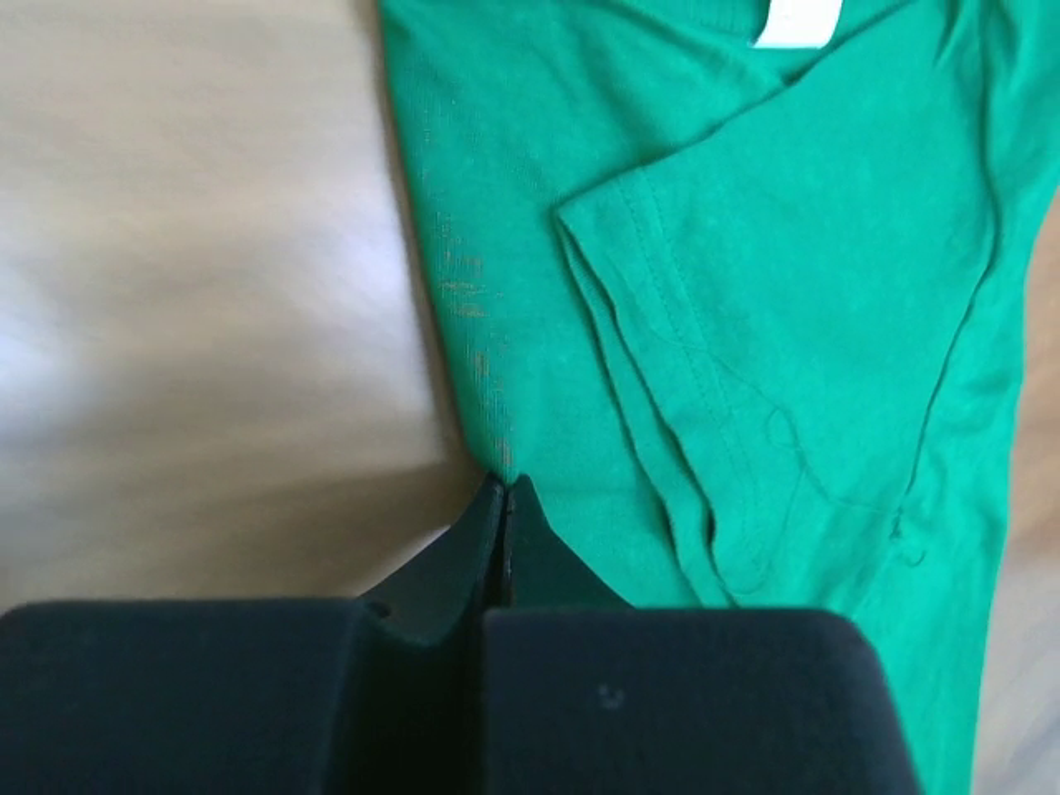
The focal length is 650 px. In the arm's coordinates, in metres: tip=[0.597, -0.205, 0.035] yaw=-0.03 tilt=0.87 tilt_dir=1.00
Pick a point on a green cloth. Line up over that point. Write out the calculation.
Green cloth: pixel (726, 265)
Where the gripper would land: (498, 482)
Error right in the image ≈ 0.067 m
Error up in the image ≈ 0.051 m
Image right, in the arm's axes = (cos(yaw), sin(yaw)) = (cos(-0.03), sin(-0.03)) = (1.000, -0.030)
Image up, in the arm's axes = (-sin(yaw), cos(yaw)) = (0.030, 1.000)
Move = error right × image right + error up × image up = 0.067 × (1.000, -0.030) + 0.051 × (0.030, 1.000) = (0.069, 0.049) m
New position = tip + move = (0.597, -0.205) + (0.069, 0.049) = (0.666, -0.156) m
Distance to move = √(0.069² + 0.049²) = 0.085 m
Lined up before the move (within 0.02 m)? 0.085 ≥ 0.02, so no
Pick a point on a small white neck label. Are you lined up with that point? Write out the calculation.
Small white neck label: pixel (782, 32)
Where the gripper would land: (498, 482)
Error right in the image ≈ 0.084 m
Error up in the image ≈ 0.113 m
Image right, in the arm's axes = (cos(yaw), sin(yaw)) = (cos(-0.03), sin(-0.03)) = (1.000, -0.030)
Image up, in the arm's axes = (-sin(yaw), cos(yaw)) = (0.030, 1.000)
Move = error right × image right + error up × image up = 0.084 × (1.000, -0.030) + 0.113 × (0.030, 1.000) = (0.087, 0.110) m
New position = tip + move = (0.597, -0.205) + (0.087, 0.110) = (0.684, -0.095) m
Distance to move = √(0.087² + 0.110²) = 0.140 m
Lined up (within 0.02 m)? 0.140 ≥ 0.02, so no
